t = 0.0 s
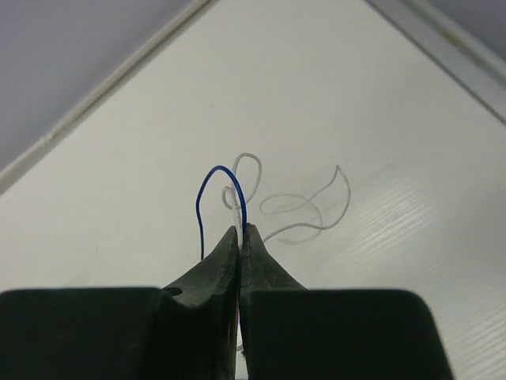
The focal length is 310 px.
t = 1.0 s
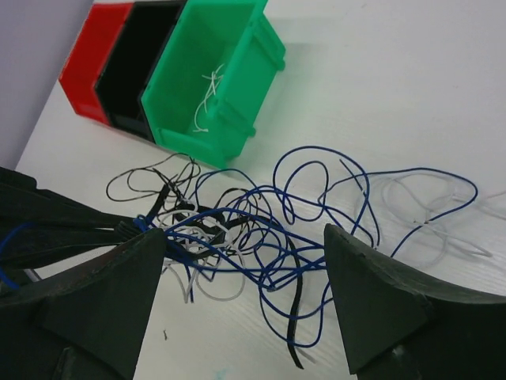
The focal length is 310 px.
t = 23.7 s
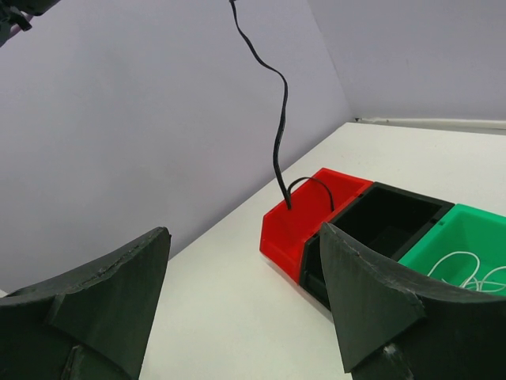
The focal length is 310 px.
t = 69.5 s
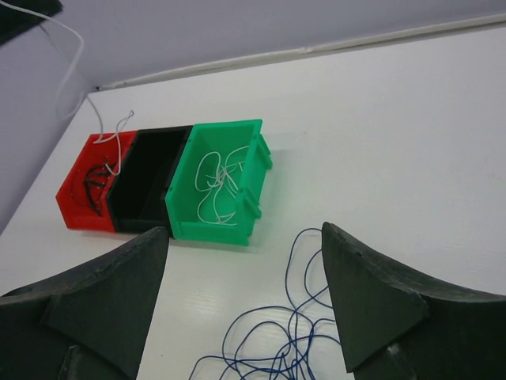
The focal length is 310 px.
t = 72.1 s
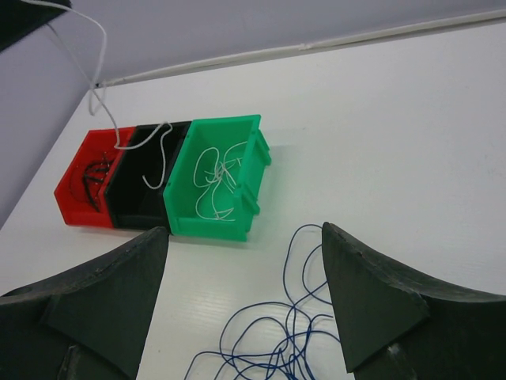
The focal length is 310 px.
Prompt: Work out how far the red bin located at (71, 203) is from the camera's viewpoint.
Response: The red bin located at (71, 203) is at a depth of 572 mm.

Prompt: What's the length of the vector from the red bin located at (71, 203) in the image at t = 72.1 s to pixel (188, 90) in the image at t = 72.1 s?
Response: Between the red bin located at (71, 203) in the image at t = 72.1 s and pixel (188, 90) in the image at t = 72.1 s, the distance is 336 mm.

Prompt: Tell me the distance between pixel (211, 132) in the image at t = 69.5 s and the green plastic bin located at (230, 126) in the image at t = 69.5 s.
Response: The direct distance between pixel (211, 132) in the image at t = 69.5 s and the green plastic bin located at (230, 126) in the image at t = 69.5 s works out to 35 mm.

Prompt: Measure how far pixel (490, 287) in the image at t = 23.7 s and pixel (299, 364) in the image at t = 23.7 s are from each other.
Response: The vector from pixel (490, 287) in the image at t = 23.7 s to pixel (299, 364) in the image at t = 23.7 s has a length of 226 mm.

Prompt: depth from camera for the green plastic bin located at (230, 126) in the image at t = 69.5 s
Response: The green plastic bin located at (230, 126) in the image at t = 69.5 s has a depth from the camera of 478 mm.

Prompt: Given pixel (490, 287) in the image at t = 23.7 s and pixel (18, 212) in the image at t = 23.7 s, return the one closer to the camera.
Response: The nearer to the camera, of pixel (490, 287) in the image at t = 23.7 s and pixel (18, 212) in the image at t = 23.7 s, is pixel (490, 287) in the image at t = 23.7 s.

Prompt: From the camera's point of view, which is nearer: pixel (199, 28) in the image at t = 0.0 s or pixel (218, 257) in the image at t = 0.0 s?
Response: Comparing how far pixel (199, 28) in the image at t = 0.0 s and pixel (218, 257) in the image at t = 0.0 s are from the camera, the nearer is pixel (218, 257) in the image at t = 0.0 s.

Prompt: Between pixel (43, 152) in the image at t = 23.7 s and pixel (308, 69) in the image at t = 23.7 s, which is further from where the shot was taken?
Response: Given pixel (308, 69) in the image at t = 23.7 s and pixel (43, 152) in the image at t = 23.7 s, the farther one from the lens is pixel (308, 69) in the image at t = 23.7 s.

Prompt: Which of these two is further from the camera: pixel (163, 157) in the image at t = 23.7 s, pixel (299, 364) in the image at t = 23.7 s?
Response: From the camera's viewpoint, the farther of pixel (163, 157) in the image at t = 23.7 s and pixel (299, 364) in the image at t = 23.7 s is pixel (163, 157) in the image at t = 23.7 s.

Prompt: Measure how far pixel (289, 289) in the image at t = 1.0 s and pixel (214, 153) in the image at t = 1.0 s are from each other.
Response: The Euclidean distance from pixel (289, 289) in the image at t = 1.0 s to pixel (214, 153) in the image at t = 1.0 s measures 161 mm.

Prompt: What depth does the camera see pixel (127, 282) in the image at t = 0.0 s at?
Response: Relative to the camera, pixel (127, 282) in the image at t = 0.0 s sits at a depth of 386 mm.

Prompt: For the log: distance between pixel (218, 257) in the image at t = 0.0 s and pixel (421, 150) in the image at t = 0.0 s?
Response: A straight line from pixel (218, 257) in the image at t = 0.0 s to pixel (421, 150) in the image at t = 0.0 s would be 274 mm long.

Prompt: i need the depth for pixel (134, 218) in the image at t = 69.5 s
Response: From where the picture was taken, pixel (134, 218) in the image at t = 69.5 s is about 536 mm away.

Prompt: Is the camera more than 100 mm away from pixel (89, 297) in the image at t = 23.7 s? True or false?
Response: False.

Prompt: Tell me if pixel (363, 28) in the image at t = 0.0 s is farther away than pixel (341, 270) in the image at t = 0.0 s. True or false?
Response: True.

